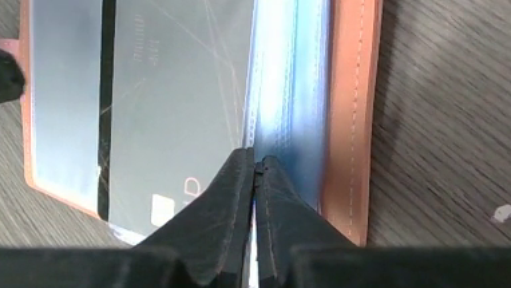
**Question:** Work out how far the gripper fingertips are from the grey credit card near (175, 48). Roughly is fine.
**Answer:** approximately 0.04 m

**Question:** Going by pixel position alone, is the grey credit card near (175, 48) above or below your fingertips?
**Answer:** above

